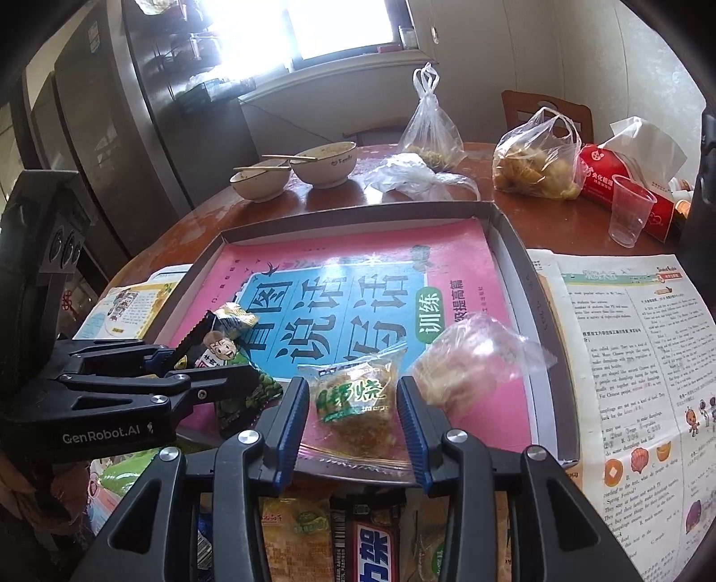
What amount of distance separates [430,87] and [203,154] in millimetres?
886

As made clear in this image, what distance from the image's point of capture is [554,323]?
0.406 feet

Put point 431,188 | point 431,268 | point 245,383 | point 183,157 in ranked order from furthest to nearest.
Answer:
point 183,157 > point 431,188 > point 431,268 > point 245,383

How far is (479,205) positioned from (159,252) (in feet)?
1.766

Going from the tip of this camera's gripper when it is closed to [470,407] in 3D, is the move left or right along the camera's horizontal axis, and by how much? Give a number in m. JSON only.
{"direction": "right", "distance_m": 0.048}

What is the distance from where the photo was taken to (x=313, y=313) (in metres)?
0.208

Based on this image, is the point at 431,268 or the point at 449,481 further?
the point at 431,268

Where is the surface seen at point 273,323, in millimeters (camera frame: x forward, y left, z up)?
(211, 65, -8)

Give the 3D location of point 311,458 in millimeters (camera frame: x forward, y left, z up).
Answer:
(110, 20, -65)

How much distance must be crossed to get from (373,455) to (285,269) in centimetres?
19.8

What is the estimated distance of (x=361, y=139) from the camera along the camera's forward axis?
1067mm

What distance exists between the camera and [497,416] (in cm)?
12.6

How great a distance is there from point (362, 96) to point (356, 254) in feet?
3.726

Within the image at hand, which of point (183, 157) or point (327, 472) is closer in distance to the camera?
point (327, 472)

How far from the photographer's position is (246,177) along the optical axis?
0.448 meters

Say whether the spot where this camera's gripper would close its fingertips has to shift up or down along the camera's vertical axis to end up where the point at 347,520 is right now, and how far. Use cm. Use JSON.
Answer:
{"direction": "down", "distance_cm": 6.2}

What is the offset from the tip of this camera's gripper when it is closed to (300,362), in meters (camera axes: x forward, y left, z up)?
(0.050, 0.038, 0.003)

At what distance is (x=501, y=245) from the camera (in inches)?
8.06

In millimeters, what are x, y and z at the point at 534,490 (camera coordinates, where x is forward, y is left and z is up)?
(49, -47, -46)

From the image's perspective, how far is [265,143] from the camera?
1.116 metres

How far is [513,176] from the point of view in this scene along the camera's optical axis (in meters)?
0.292

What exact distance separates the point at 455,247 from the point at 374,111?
1136mm

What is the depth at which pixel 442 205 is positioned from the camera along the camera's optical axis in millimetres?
234

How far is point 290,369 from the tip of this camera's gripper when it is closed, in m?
0.066

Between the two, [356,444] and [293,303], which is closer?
[356,444]

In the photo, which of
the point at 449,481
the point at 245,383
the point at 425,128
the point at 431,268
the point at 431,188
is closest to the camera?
the point at 449,481

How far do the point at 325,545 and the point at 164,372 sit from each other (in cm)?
13.3
